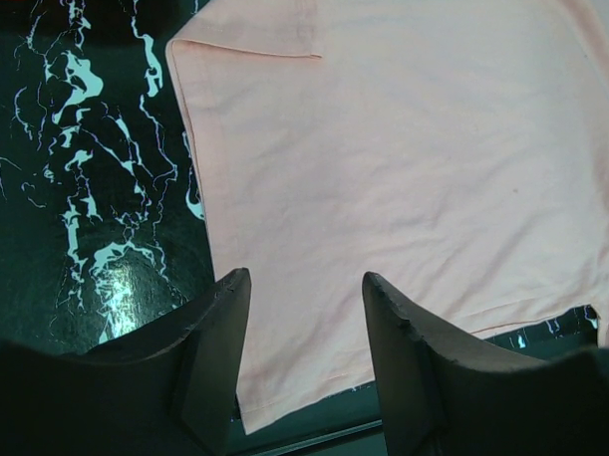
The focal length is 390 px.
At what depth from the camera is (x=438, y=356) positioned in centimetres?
6.9

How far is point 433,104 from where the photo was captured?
1.272 ft

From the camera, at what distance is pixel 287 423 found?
332 mm

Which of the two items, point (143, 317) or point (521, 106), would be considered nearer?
point (143, 317)

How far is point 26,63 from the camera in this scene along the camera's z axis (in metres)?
0.298

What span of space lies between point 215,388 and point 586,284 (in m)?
0.468

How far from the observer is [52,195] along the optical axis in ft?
0.972

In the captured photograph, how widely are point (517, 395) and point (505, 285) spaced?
39.8 centimetres

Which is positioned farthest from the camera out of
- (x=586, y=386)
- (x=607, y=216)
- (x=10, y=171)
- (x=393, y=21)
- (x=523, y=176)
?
(x=607, y=216)

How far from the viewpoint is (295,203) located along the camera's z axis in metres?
0.345

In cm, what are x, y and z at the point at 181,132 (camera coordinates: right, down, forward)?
(-10.2, -7.9, 32.4)

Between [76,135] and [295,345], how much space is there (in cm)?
24.5

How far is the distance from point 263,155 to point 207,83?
7.7 cm

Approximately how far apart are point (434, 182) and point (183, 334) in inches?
13.48

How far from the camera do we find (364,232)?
0.360m

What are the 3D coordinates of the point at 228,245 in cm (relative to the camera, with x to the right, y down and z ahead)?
(-6.3, 1.5, 32.8)

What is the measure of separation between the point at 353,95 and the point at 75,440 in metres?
0.360

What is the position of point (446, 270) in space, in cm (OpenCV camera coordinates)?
(14.0, 4.2, 37.9)

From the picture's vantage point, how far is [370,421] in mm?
352

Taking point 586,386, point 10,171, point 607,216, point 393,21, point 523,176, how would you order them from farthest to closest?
point 607,216, point 523,176, point 393,21, point 10,171, point 586,386

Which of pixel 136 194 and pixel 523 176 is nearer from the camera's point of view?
pixel 136 194

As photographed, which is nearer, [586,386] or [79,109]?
[586,386]

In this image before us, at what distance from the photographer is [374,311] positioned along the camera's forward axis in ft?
0.425
